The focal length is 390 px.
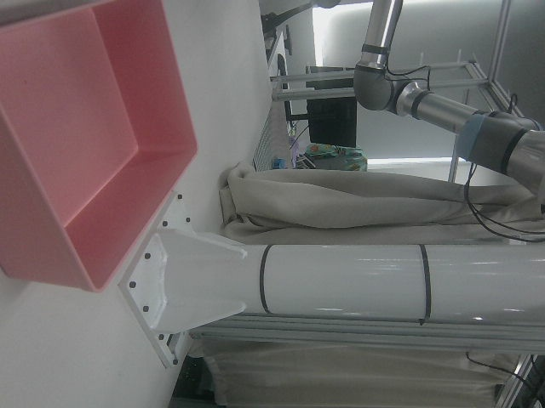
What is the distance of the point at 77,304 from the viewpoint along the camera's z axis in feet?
1.628

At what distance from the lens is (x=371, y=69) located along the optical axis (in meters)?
1.185

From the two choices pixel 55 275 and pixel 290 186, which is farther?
pixel 290 186

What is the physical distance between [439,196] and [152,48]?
80.6 centimetres

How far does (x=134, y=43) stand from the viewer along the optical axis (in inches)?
21.50

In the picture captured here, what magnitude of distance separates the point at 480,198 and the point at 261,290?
68.3 cm

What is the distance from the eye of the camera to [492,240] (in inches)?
38.13

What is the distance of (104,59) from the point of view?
55.5 cm

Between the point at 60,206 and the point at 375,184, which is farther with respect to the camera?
the point at 375,184

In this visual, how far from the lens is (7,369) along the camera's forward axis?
0.390 m

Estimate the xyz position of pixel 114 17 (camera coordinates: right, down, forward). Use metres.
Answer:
(-0.216, -0.250, 0.529)

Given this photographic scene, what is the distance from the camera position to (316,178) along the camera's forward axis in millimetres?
1078

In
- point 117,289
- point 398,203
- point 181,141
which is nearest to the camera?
point 117,289

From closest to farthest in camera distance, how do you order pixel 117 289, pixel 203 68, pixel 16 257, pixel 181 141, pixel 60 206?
pixel 16 257, pixel 60 206, pixel 117 289, pixel 181 141, pixel 203 68

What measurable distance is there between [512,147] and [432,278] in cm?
45.7

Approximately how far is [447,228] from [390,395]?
0.821 metres

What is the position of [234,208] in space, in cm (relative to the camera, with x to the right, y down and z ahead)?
(-10.8, 1.7, 105.6)

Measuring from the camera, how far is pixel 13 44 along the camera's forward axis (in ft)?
1.324

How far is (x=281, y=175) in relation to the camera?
1079 millimetres

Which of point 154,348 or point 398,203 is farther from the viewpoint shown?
point 398,203

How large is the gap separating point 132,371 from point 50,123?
15.51 inches

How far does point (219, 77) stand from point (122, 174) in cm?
56.5

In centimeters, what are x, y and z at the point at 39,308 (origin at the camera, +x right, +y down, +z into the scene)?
(-26.0, 11.8, 43.5)
